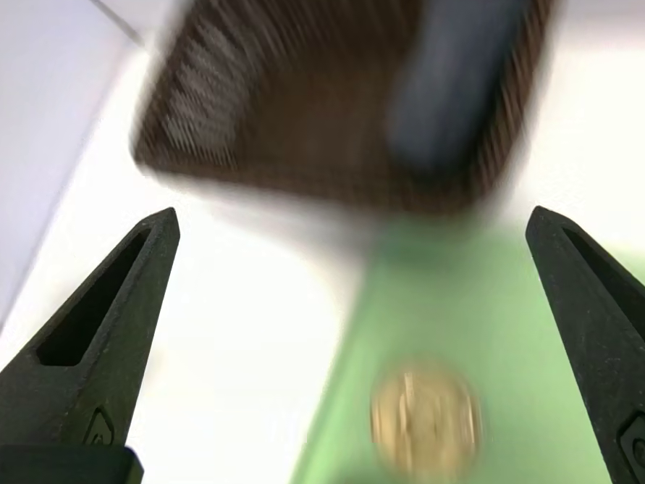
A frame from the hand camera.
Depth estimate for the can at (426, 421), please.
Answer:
274 mm
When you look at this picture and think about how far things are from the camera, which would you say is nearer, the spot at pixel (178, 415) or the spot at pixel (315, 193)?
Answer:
the spot at pixel (315, 193)
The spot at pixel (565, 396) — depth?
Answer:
276 mm
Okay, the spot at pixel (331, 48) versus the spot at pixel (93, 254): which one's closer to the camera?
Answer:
the spot at pixel (331, 48)
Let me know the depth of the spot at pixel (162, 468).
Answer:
384 mm
